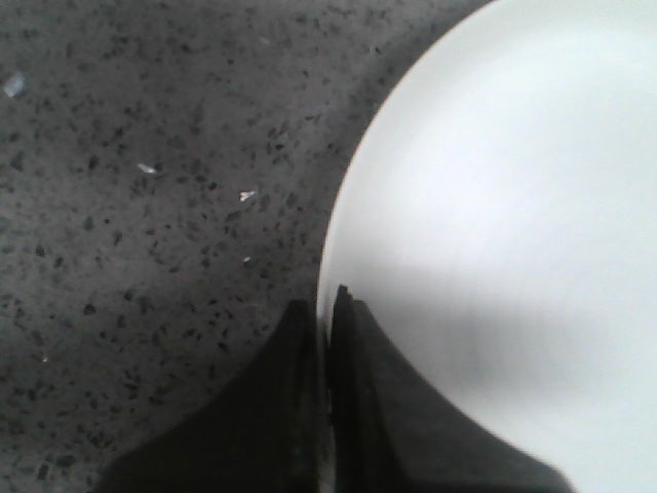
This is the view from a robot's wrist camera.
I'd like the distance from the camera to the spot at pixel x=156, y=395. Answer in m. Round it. 0.12
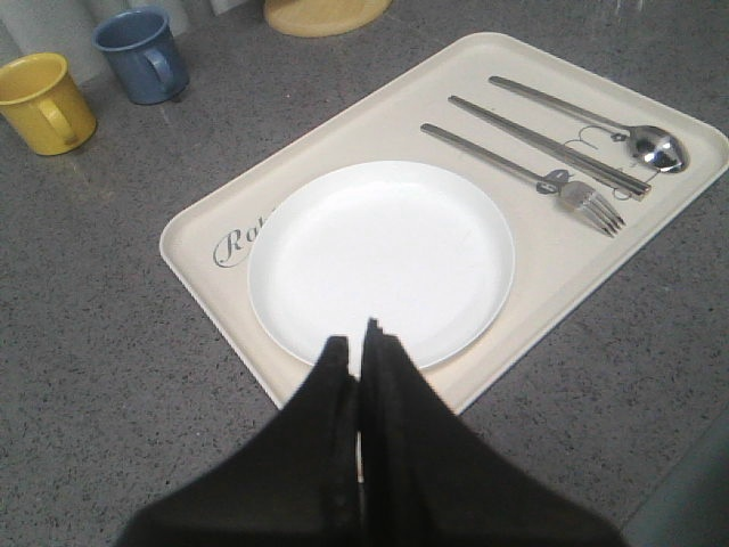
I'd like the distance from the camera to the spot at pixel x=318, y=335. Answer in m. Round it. 0.37
